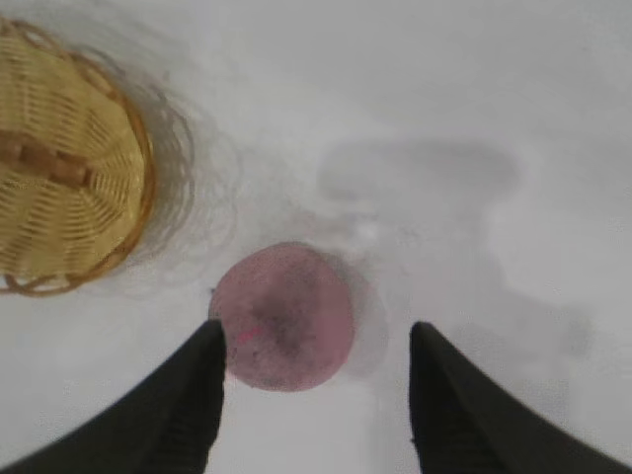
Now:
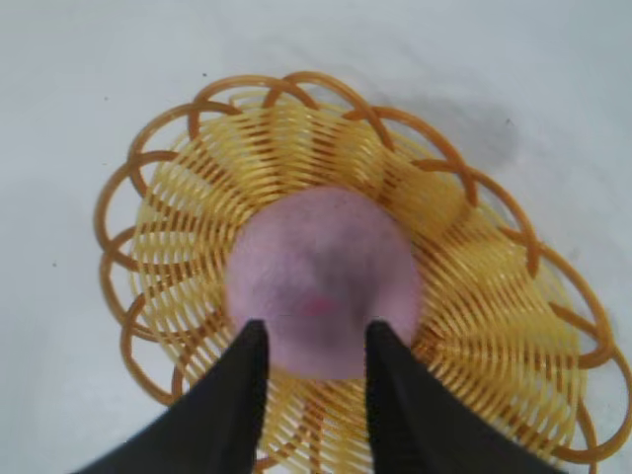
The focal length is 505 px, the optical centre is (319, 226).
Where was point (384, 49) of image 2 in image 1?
out of view
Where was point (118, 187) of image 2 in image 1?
out of view
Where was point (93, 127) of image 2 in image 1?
out of view
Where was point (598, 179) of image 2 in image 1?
[212, 22]
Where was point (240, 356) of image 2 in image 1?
on the gripper
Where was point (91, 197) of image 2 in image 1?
out of view
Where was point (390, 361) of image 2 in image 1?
on the gripper
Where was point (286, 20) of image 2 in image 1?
out of view
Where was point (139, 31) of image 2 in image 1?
out of view
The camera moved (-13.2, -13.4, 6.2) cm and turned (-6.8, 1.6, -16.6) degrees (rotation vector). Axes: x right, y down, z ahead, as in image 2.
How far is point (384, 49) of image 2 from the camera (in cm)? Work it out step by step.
Same point in image 1: out of view, so can't triangulate
Estimated depth ≈ 20.1 cm
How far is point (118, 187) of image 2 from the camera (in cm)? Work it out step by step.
Same point in image 1: out of view, so can't triangulate
Estimated depth ≈ 22.1 cm
